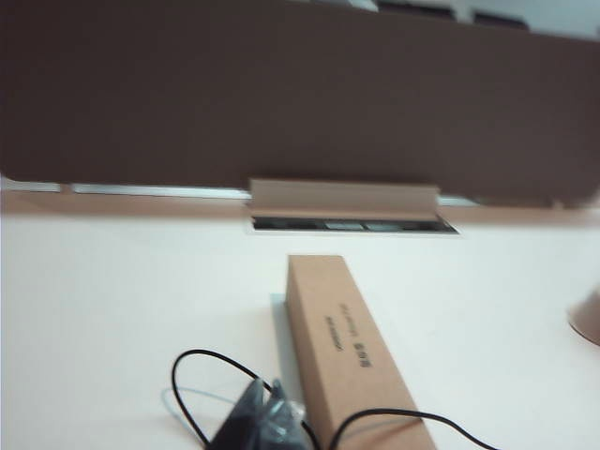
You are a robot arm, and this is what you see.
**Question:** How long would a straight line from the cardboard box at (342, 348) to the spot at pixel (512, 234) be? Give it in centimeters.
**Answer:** 57.1 centimetres

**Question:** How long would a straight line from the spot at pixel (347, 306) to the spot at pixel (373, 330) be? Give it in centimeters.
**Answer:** 4.0 centimetres

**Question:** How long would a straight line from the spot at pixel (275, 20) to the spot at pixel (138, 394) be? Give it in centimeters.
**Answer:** 55.3 centimetres

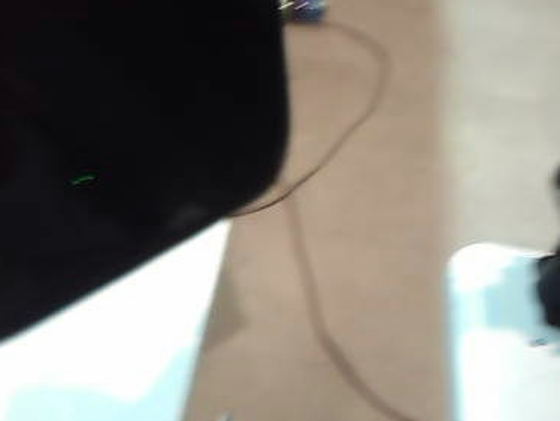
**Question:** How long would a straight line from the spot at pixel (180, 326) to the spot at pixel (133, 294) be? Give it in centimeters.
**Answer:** 3.8 centimetres

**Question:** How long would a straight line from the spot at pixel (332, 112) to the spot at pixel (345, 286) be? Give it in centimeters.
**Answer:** 56.8 centimetres

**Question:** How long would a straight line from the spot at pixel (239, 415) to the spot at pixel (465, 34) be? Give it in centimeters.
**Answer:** 148.4 centimetres

